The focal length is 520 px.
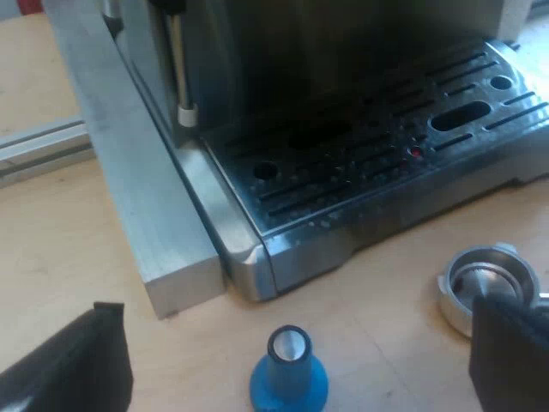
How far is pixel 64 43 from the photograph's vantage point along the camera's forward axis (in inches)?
19.63

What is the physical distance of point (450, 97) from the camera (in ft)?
1.407

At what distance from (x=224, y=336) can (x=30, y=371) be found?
279 millimetres

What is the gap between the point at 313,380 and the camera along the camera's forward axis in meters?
0.323

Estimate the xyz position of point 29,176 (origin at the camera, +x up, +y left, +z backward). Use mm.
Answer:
(37, 217, -452)

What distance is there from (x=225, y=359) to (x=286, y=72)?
0.216 m

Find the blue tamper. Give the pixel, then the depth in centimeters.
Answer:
(289, 378), 29.3 centimeters

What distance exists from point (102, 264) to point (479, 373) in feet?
1.102

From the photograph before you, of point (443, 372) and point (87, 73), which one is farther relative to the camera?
point (87, 73)

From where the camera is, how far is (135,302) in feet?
1.240

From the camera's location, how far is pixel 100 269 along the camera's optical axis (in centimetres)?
39.6

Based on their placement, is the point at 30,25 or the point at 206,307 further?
the point at 30,25

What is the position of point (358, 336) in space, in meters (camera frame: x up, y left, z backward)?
(-0.081, -0.054, -0.361)

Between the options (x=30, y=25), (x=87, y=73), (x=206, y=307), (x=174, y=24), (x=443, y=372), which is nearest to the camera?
(x=174, y=24)

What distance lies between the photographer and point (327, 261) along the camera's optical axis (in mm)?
371

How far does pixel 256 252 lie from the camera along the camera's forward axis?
0.340 meters

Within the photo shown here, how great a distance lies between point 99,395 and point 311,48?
0.340m

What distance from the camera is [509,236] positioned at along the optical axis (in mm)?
415
